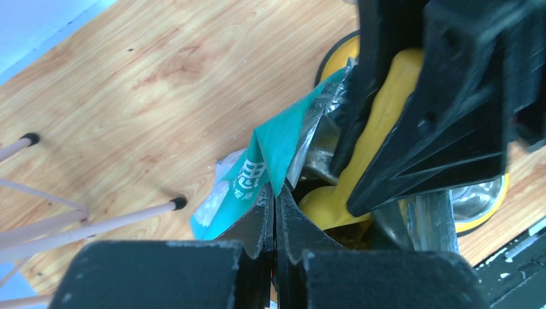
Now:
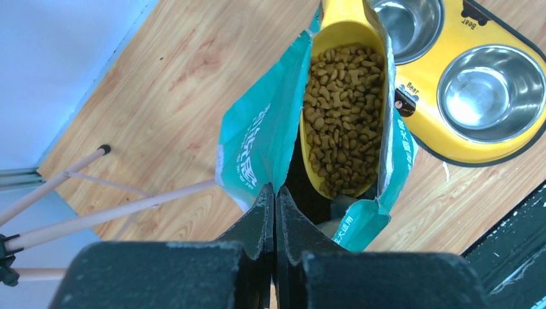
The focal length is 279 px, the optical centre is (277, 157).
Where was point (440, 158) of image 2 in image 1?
hidden
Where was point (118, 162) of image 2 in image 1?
[47, 158]
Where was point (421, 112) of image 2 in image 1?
hidden
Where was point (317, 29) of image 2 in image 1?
moved
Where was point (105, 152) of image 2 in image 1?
[31, 143]
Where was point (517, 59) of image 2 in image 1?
hidden
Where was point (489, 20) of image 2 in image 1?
hidden
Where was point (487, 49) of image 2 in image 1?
hidden
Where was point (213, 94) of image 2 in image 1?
[185, 106]
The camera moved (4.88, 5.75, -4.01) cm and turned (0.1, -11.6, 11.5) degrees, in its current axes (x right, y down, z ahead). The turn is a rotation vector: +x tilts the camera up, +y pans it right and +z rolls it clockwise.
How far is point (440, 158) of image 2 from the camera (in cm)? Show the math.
In image 1: hidden, so can't triangulate
Depth by eye ≈ 44.7 cm
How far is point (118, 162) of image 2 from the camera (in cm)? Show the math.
In image 1: (47, 158)
Lens distortion: small
Corrected for the turn = (47, 158) rotated by (-0.1, 11.6, -11.5) degrees = (133, 193)
Shift in y = 193 - 162 = 31 px
Pixels from centre = 193 - 157 = 36 px
Depth = (focal length × move down - pixels from centre × move ahead) / shift = (279 × 5.75 - 36 × (-4.01)) / 31 = (1604.25 - (-144.36)) / 31 = 1748.61 / 31 = 56.4 cm
